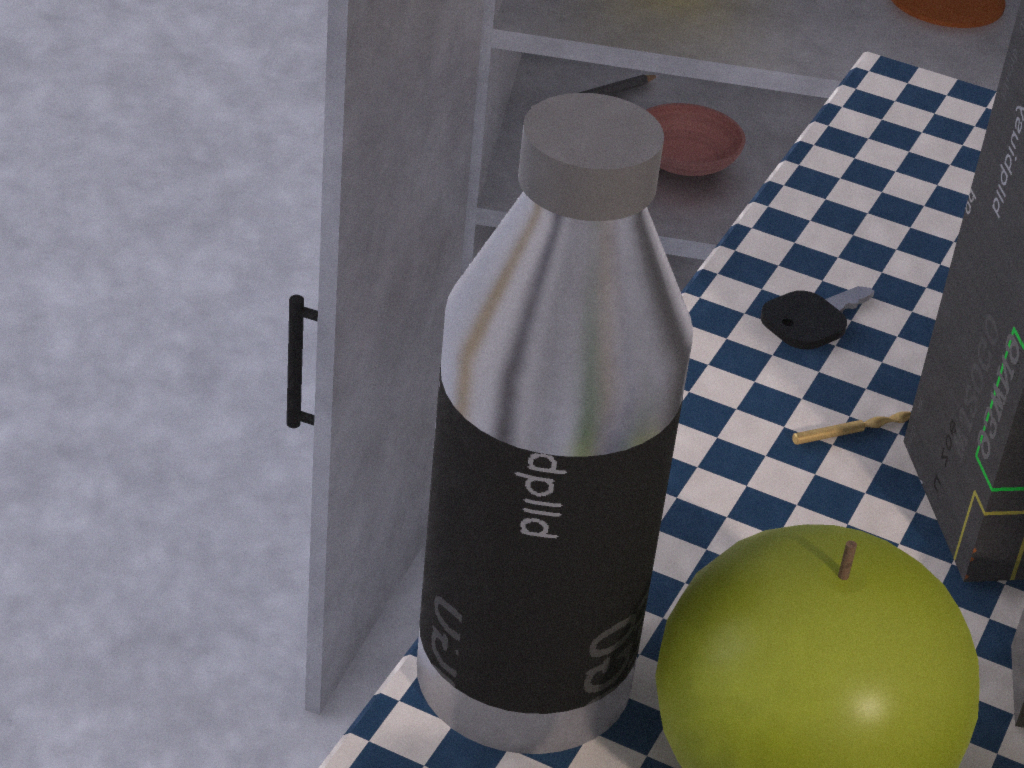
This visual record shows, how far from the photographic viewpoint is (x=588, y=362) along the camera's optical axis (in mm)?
452

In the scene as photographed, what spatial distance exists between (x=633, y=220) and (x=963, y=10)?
136.2 centimetres

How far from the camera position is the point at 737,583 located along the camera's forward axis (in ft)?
1.599

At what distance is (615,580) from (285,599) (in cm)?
141.8

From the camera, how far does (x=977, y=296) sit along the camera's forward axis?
1.881 ft

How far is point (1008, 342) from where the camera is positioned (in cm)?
55.3

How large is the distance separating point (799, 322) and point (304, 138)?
6.094ft

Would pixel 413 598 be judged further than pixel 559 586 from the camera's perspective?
Yes

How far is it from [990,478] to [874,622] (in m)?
0.107

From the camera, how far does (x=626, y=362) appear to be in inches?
17.91

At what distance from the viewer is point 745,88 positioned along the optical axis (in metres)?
1.952

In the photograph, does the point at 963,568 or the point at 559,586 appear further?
the point at 963,568

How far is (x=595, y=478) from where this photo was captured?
18.50 inches

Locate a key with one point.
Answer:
[811, 316]

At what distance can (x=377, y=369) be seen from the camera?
1.650 metres

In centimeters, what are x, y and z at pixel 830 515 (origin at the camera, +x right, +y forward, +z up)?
(9.2, 60.6, -3.8)

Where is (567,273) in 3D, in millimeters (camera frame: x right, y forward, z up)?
(12, 447, 24)

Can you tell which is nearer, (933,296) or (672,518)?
(672,518)
